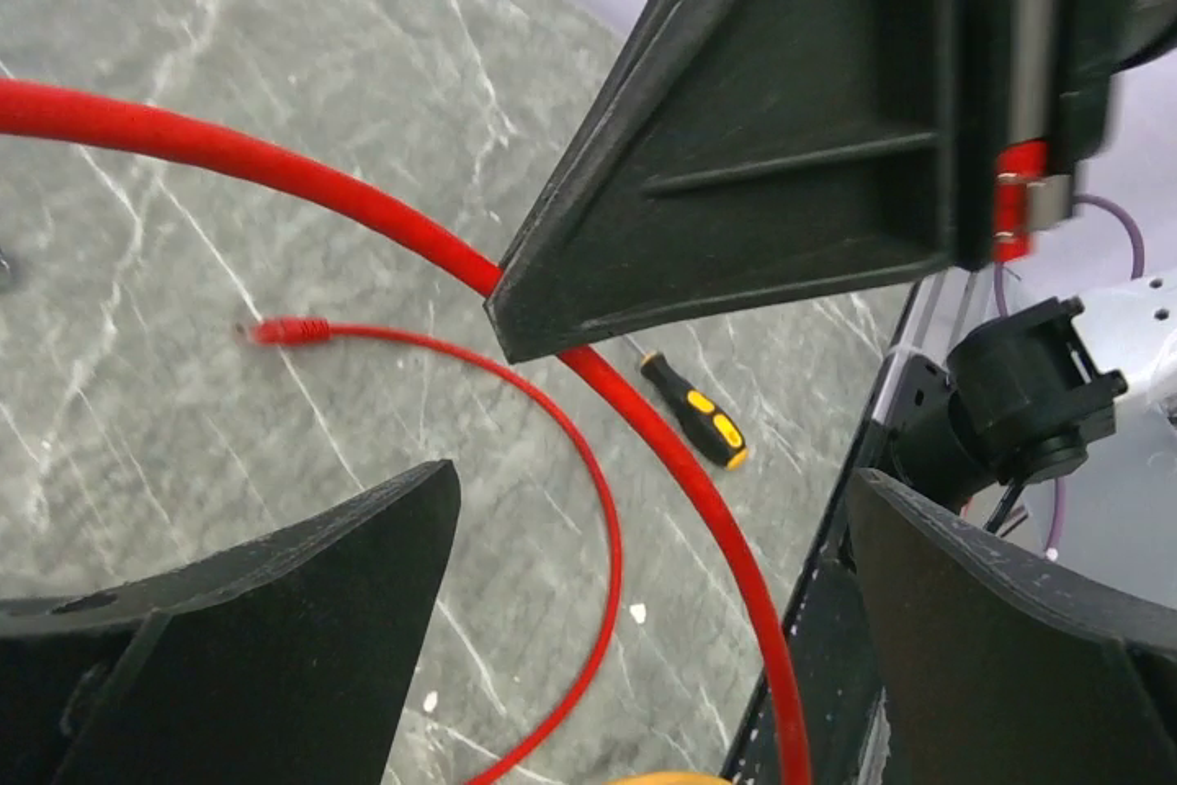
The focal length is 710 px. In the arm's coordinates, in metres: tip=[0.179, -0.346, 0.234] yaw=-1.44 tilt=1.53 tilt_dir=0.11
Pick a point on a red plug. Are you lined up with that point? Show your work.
Red plug: at (283, 331)
Going straight down, the gripper lands at: (471, 702)
Gap right in the picture ≈ -0.124 m
Gap up in the picture ≈ 0.155 m
Picture right, in the arm's axes = (cos(yaw), sin(yaw)) = (cos(-1.44), sin(-1.44)) = (0.130, -0.991)
Picture up, in the arm's axes = (-sin(yaw), cos(yaw)) = (0.991, 0.130)
Move = gap right · picture right + gap up · picture up = -0.124 · (0.130, -0.991) + 0.155 · (0.991, 0.130) = (0.137, 0.143) m
Target = tip + move = (0.179, -0.346) + (0.137, 0.143) = (0.316, -0.203) m
Distance to move = √(0.137² + 0.143²) = 0.198 m
Lined up (within 0.02 m)? 0.198 ≥ 0.02, so no
